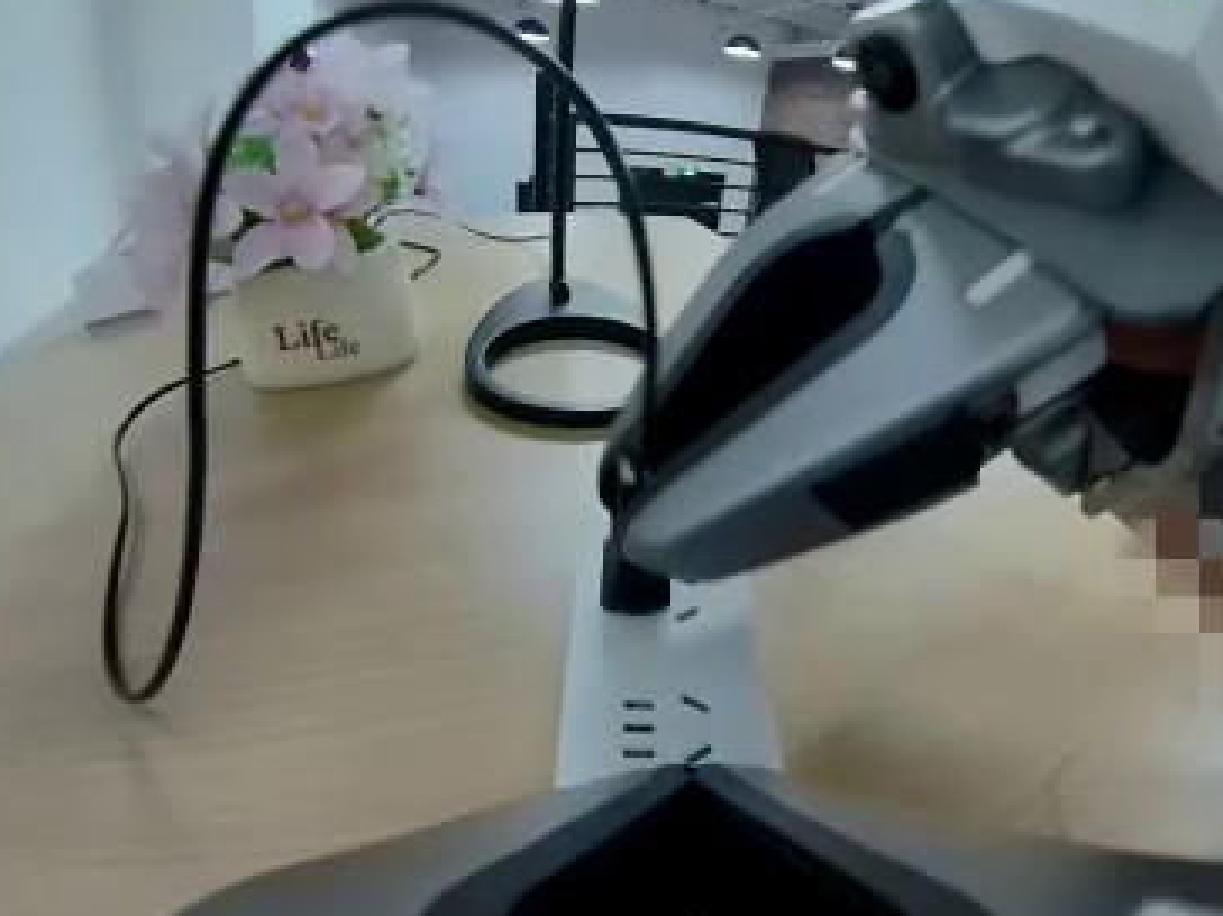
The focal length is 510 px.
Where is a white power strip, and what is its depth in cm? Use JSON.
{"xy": [668, 708], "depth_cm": 13.1}
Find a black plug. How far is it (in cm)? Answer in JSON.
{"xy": [638, 594], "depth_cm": 15.6}
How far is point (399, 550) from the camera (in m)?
0.197
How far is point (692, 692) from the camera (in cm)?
13.6
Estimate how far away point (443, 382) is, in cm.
30.5
